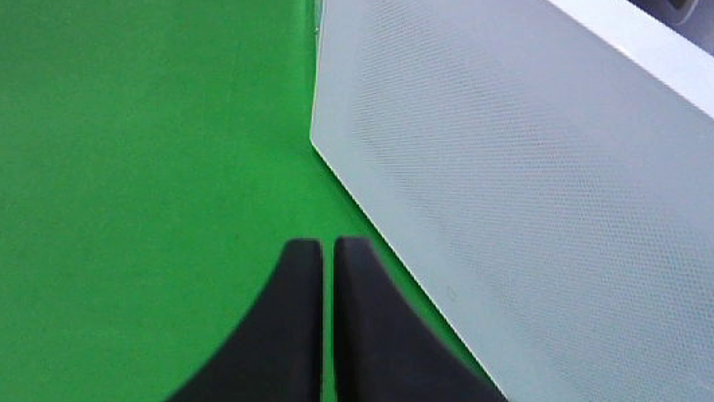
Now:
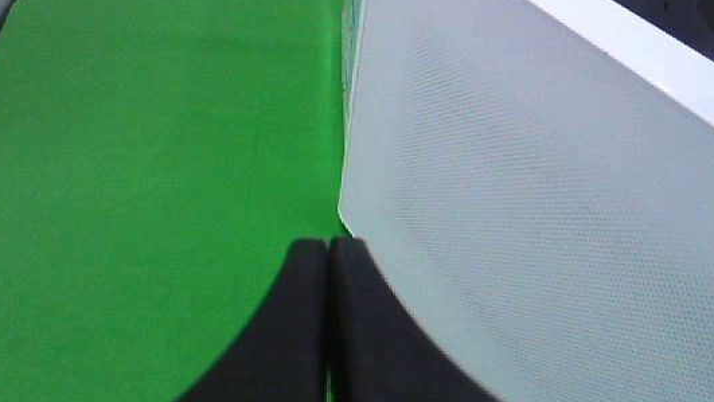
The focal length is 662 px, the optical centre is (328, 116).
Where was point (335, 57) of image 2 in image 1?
[308, 3]
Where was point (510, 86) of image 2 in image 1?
[449, 12]
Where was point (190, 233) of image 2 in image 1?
[178, 158]
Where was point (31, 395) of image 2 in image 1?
[43, 292]
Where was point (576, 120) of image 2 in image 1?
[499, 36]
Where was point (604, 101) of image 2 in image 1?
[520, 19]
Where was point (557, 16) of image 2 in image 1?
out of view
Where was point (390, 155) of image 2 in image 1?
[354, 81]
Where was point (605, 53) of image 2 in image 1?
out of view
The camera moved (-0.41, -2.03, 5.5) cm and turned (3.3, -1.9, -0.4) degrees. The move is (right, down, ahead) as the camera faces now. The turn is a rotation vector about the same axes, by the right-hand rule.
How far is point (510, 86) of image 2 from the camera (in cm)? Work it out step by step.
Same point in image 1: (449, 12)
Lens distortion: small
Without the rotation = (449, 12) rotated by (-3.3, 1.9, 0.4) degrees = (471, 51)
Disparity in x = 471 - 510 = -39 px
Pixels from centre = 471 - 328 = 143 px
Depth = (focal length * move right - pixels from centre * move ahead) / disparity = (662 * (-0.41) - 143 * 5.5) / (-39) = (-271.42 - 786.5) / (-39) = -1057.92 / (-39) = 27.1 cm
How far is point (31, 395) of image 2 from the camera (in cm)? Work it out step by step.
Same point in image 1: (43, 292)
Lens distortion: small
Without the rotation = (43, 292) rotated by (-3.3, 1.9, 0.4) degrees = (63, 329)
Disparity in y = 329 - 395 = -66 px
Pixels from centre = 329 - 116 = 213 px
Depth = (focal length * move down - pixels from centre * move ahead) / disparity = (662 * (-2.03) - 213 * 5.5) / (-66) = (-1343.86 - 1171.5) / (-66) = -2515.36 / (-66) = 38.1 cm
